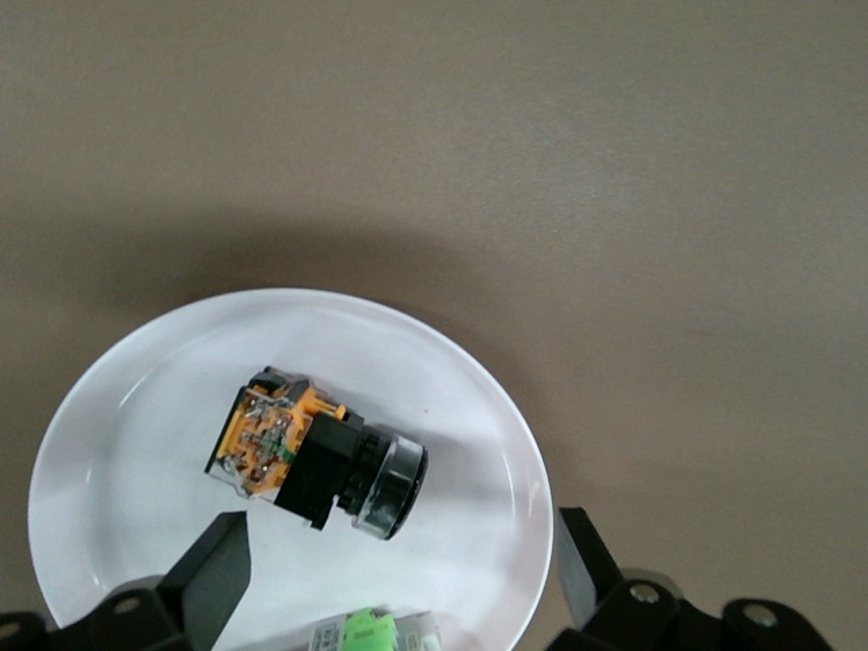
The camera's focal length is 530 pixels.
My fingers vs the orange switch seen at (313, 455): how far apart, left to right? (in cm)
left: 2.9
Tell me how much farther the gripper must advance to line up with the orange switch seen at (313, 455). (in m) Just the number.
0.007
